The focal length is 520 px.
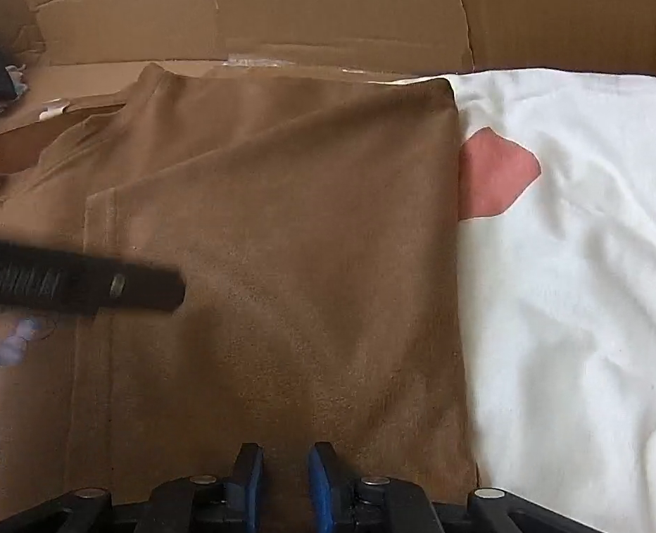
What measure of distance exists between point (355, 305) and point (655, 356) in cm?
12.0

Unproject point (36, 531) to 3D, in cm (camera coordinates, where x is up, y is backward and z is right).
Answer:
(-4.3, -6.8, -4.8)

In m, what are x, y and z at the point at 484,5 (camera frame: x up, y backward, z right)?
(0.168, -0.292, 0.100)

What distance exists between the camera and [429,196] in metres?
0.227

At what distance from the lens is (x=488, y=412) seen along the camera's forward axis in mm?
170

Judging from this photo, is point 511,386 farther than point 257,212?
No

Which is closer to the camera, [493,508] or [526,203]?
[493,508]

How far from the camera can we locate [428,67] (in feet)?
1.155

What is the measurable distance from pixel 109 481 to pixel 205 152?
0.186m

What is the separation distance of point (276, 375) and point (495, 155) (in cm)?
15.9

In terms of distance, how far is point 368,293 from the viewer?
0.654 ft

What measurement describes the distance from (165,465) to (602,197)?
225 mm

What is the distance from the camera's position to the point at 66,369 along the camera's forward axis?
7.90 inches

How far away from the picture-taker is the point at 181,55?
46.9cm

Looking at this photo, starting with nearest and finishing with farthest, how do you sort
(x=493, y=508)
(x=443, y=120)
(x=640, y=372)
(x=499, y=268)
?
(x=493, y=508), (x=640, y=372), (x=499, y=268), (x=443, y=120)

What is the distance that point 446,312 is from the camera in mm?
193

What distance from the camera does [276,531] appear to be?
5.06 inches
